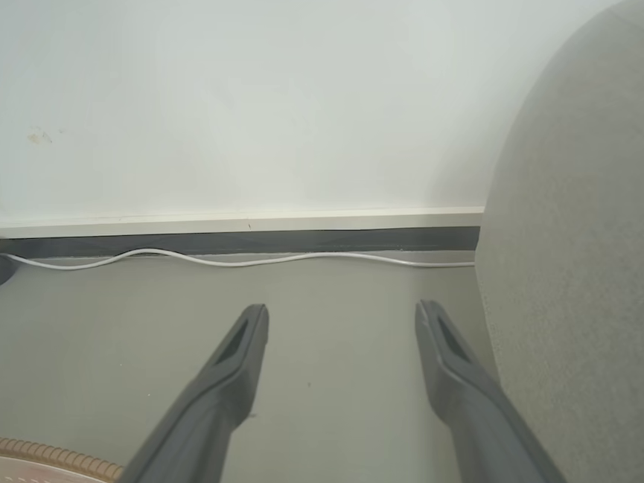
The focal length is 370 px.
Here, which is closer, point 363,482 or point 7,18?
point 363,482

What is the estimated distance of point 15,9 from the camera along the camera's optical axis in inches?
16.45

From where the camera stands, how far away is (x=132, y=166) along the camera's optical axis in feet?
1.79

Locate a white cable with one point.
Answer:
(246, 263)

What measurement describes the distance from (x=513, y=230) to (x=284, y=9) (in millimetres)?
316

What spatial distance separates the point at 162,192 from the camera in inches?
22.61

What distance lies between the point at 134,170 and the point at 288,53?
11.39 inches

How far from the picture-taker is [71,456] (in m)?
0.24

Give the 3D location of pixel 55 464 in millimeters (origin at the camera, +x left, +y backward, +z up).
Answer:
(190, -242, -157)

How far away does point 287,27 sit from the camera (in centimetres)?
40.8

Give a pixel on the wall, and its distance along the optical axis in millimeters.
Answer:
[233, 94], 463 millimeters

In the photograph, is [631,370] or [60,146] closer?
[631,370]

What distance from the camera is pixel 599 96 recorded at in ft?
0.66

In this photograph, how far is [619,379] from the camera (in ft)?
0.49

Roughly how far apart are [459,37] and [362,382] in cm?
39.4

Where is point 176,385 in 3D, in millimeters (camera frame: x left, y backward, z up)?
(185, -448, -183)

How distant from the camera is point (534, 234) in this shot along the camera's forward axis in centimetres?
25.0

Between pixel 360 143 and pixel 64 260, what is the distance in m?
0.57

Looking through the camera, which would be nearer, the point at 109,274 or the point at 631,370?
the point at 631,370
